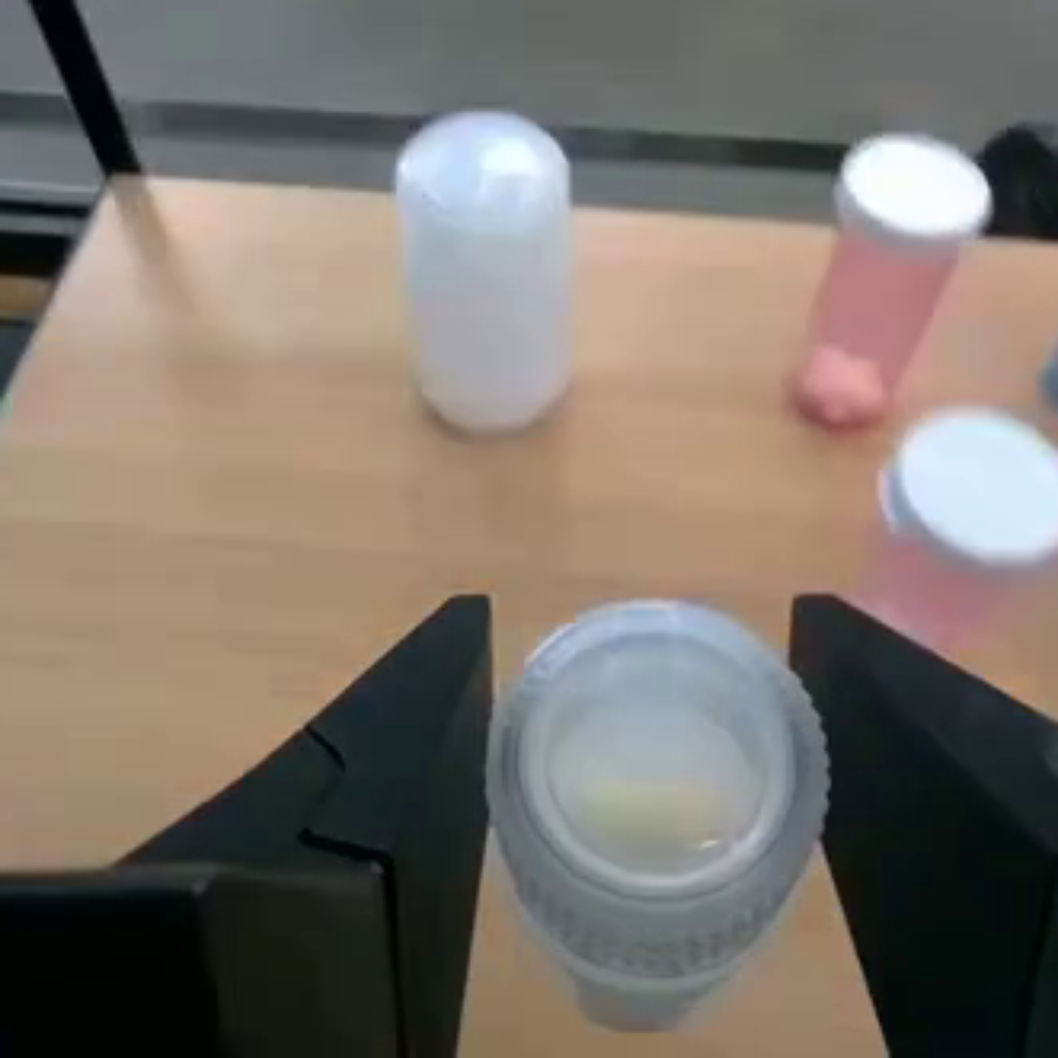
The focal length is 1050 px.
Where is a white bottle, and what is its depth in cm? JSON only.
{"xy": [487, 266], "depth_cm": 19.0}
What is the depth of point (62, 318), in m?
0.246
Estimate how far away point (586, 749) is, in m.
0.092
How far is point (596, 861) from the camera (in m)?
0.089
